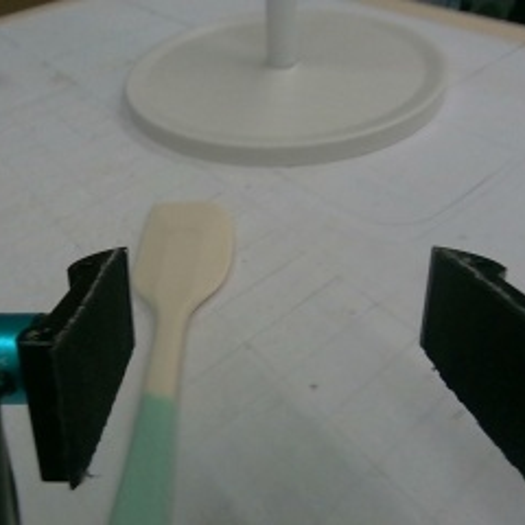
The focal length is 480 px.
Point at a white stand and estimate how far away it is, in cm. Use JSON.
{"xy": [311, 103], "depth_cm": 27.5}
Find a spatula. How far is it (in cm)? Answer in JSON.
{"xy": [187, 246], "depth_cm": 21.3}
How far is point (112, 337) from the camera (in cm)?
9.1
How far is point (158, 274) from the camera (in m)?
0.202
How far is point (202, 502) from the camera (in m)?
0.136
